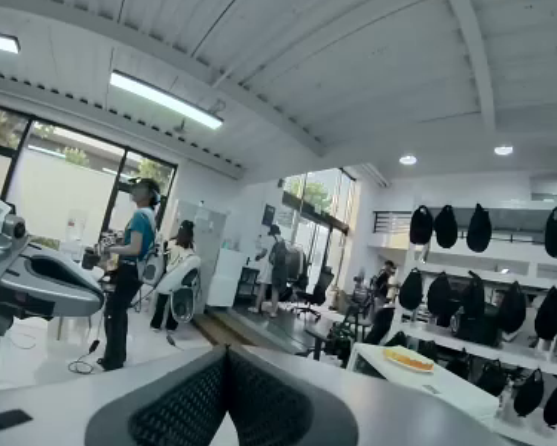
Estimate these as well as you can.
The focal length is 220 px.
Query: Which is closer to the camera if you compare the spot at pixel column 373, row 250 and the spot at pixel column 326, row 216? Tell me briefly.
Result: The spot at pixel column 326, row 216 is the nearer one.
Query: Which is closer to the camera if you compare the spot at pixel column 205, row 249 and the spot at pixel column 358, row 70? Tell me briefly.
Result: The spot at pixel column 358, row 70 is the nearer one.
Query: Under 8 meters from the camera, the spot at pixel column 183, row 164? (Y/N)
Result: Y
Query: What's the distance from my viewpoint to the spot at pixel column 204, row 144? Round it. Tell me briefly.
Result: Close to 3.5 meters.
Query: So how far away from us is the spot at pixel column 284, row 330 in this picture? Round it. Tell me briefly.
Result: I'd say 3.3 meters.
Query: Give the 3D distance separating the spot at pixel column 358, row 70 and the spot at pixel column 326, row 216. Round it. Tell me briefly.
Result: 4.5 meters
